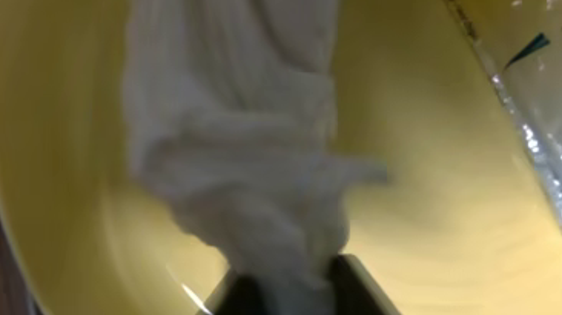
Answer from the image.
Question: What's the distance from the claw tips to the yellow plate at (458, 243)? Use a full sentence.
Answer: From the fingertips, the distance to the yellow plate comes to 44 mm.

